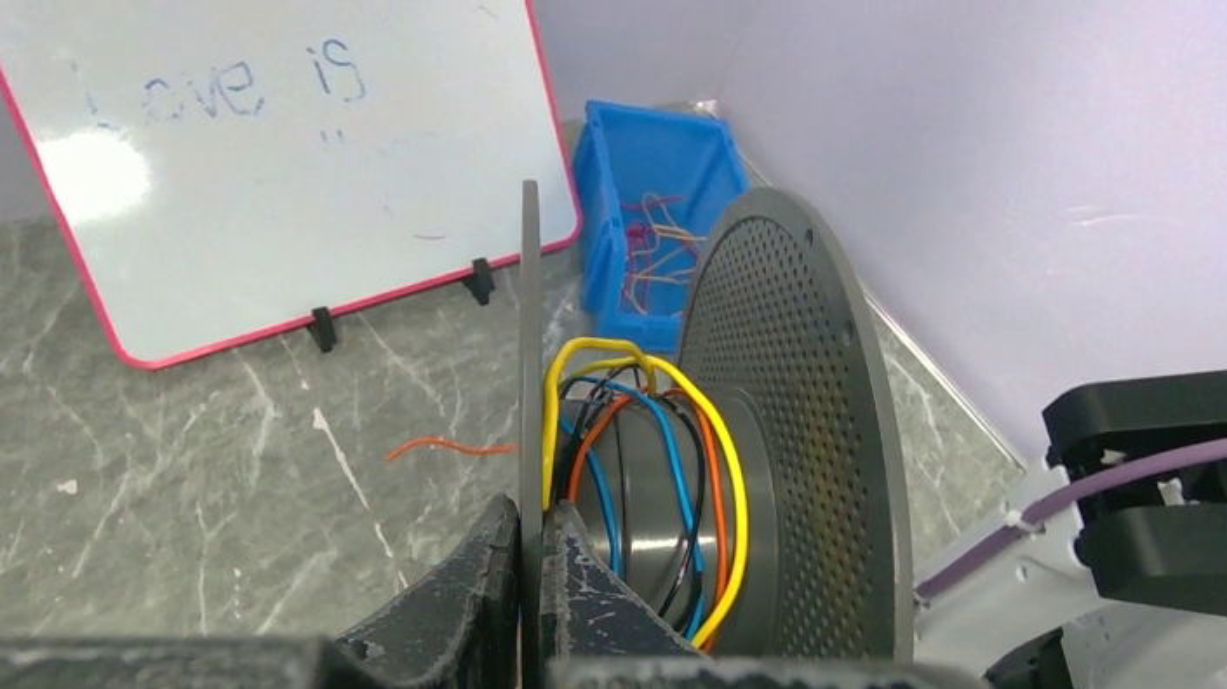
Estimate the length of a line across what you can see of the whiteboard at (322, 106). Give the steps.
Actual size ≈ 41.3 cm
Edge pixels: (47, 188), (536, 43)
Apparent size = √((536 − 47)² + (188 − 43)²) = 510 px
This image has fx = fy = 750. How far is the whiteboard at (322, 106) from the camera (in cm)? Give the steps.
Distance = focal length × actual size / apparent size = 750 × 41.3 / 510 = 60.7 cm
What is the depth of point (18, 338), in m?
0.579
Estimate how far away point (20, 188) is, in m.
0.620
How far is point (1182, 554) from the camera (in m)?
0.276
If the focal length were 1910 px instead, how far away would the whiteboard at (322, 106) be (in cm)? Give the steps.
Distance = focal length × actual size / apparent size = 1910 × 41.3 / 510 = 154.7 cm
